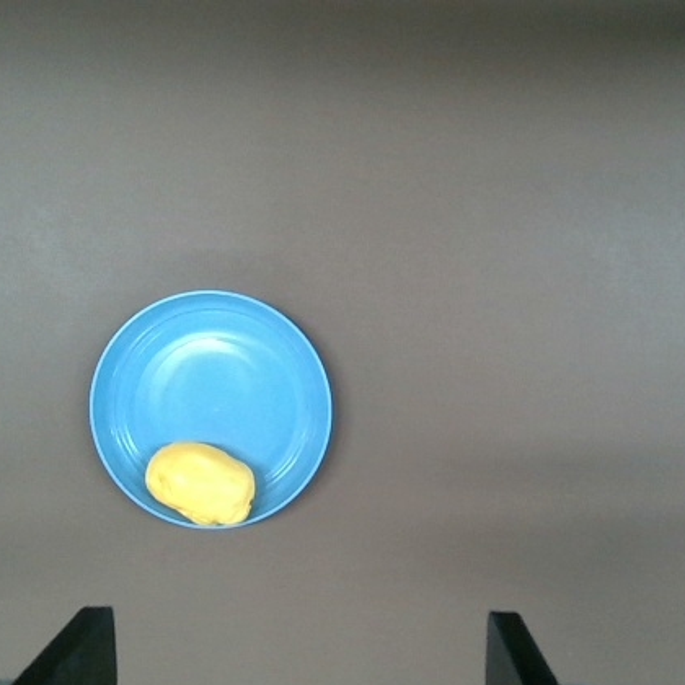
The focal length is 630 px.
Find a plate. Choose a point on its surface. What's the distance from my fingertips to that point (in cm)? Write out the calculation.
Where the fingertips would meet: pixel (306, 623), depth ≈ 16.4 cm
Plate: pixel (211, 367), depth ≈ 54.0 cm
Forward = object depth − fingertip depth = 54.0 − 16.4 = 37.6 cm
Right of the fingertips ≈ -10.6 cm
Down from the fingertips ≈ -8.2 cm
Distance = √(forward² + right² + down²) = √(37.6² + (-10.6)² + (-8.2)²) = 39.9 cm
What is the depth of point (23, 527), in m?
0.550
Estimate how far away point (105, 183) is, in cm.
52.7
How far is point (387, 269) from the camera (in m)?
0.541
